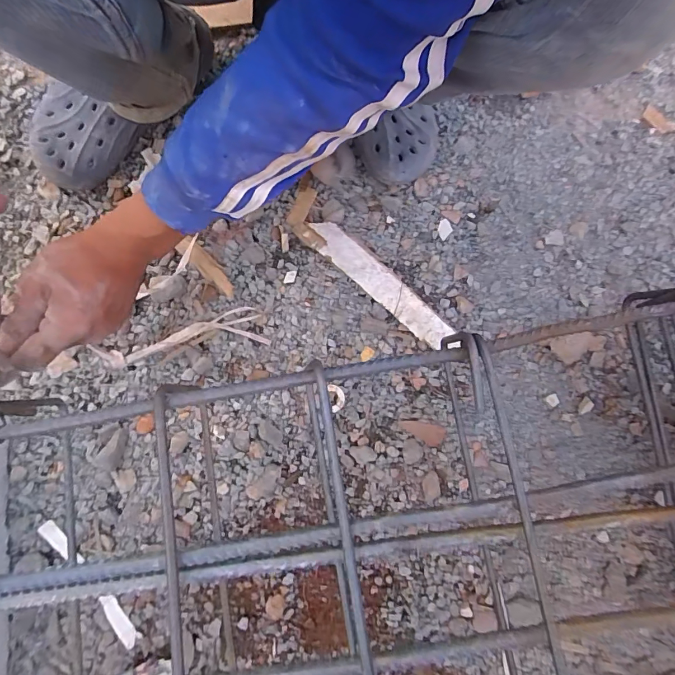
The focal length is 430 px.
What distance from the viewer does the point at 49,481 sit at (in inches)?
19.77

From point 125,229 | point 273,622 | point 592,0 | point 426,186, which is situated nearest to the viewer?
point 592,0

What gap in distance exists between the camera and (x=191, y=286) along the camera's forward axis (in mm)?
518

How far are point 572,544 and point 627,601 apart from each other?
0.257 feet

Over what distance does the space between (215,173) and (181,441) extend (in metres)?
0.33

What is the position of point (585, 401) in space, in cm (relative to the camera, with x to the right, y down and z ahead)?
(28.8, 7.0, 50.1)

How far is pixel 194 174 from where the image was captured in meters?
0.30

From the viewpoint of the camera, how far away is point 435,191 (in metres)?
0.54

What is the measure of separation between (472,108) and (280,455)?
499mm

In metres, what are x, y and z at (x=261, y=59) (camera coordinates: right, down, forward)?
(-0.050, -0.184, 0.264)

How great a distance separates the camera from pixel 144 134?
1.764 ft

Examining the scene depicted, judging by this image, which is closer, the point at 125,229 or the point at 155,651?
the point at 125,229

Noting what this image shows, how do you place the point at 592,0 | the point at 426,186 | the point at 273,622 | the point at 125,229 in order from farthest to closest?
the point at 426,186, the point at 273,622, the point at 125,229, the point at 592,0

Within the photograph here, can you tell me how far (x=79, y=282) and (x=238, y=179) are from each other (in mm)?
141

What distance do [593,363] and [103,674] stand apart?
62.0cm

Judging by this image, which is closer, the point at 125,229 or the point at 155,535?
the point at 125,229

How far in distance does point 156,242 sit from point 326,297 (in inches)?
8.84

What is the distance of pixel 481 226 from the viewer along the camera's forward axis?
527mm

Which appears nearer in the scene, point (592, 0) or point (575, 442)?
point (592, 0)

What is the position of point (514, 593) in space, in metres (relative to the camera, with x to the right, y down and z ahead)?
(0.191, 0.269, 0.492)

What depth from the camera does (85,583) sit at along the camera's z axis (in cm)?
30.0

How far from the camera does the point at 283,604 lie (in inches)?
19.04

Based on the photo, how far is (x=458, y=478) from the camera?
0.50 meters
